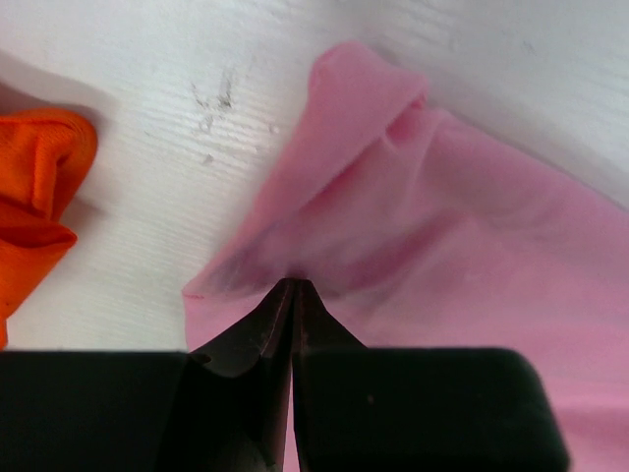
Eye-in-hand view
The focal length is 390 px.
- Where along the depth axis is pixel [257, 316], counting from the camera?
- The camera is 10.3 cm from pixel [257, 316].
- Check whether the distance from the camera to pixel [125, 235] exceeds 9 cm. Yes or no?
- Yes.
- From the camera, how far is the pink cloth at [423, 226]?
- Depth: 14.0 cm.
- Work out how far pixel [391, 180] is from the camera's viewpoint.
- I'd estimate 13.0 cm.
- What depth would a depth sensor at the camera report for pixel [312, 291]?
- That's 12.7 cm.
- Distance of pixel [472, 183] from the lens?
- Roughly 12.9 cm from the viewpoint.
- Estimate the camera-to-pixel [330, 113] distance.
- I'd estimate 12.1 cm.
